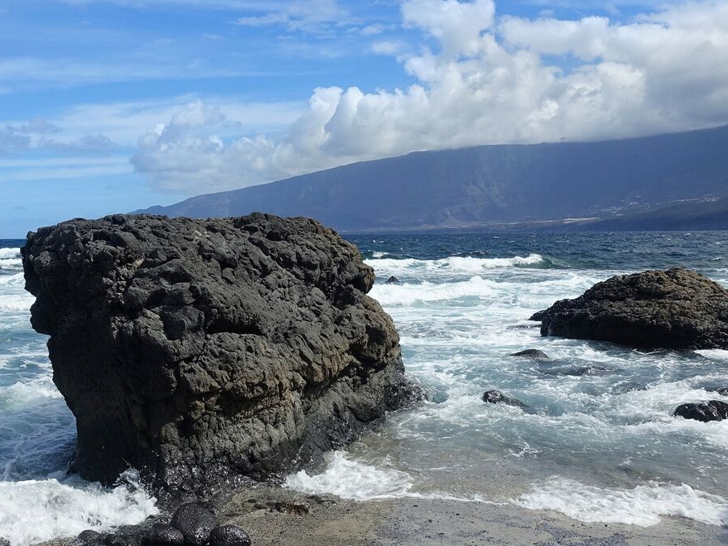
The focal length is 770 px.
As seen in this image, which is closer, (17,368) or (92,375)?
(92,375)

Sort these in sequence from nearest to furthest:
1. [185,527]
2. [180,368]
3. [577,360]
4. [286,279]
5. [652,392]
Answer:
[185,527]
[180,368]
[286,279]
[652,392]
[577,360]

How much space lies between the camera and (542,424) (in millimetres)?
10524

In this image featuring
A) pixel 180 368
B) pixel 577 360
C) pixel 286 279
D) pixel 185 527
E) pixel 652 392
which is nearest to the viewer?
pixel 185 527

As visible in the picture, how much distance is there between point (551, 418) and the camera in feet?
35.7

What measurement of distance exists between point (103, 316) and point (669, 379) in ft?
31.7

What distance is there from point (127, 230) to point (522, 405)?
6.23m

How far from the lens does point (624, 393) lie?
12.4 meters

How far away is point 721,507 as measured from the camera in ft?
25.1

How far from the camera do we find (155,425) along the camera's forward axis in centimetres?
814

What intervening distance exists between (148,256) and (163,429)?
216 cm

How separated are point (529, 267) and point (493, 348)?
99.7ft

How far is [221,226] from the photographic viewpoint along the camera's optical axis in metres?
10.6

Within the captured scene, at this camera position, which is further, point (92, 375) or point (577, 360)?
point (577, 360)

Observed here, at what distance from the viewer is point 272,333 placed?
365 inches

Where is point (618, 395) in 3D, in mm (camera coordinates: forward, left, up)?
(12296, -3986, -1926)

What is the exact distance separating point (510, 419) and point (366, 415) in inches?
79.2

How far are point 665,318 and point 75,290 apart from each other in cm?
1240

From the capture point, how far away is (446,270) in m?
43.0

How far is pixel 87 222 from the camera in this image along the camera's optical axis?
9.56 m

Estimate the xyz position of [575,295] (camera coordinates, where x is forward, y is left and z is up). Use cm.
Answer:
(2780, -749, -82)

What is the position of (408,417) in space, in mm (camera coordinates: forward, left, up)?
(10925, -618, -2053)

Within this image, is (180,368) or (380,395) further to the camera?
(380,395)
